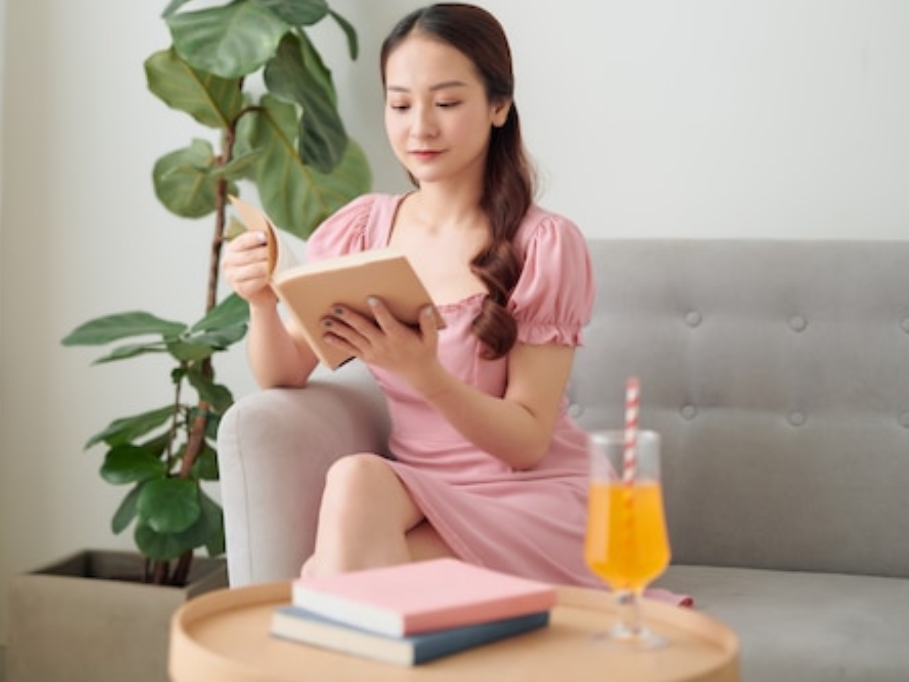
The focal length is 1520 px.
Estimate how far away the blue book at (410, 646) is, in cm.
135.9
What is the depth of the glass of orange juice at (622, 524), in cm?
137.7
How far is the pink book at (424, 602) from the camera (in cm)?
138.9
